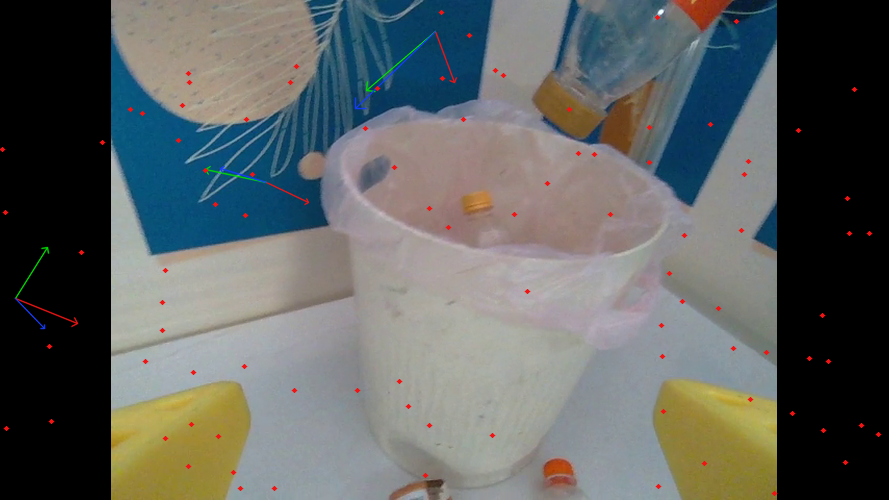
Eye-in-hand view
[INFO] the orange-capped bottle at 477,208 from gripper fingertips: 33 centimeters
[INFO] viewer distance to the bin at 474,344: 27 centimeters
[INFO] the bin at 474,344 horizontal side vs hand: right
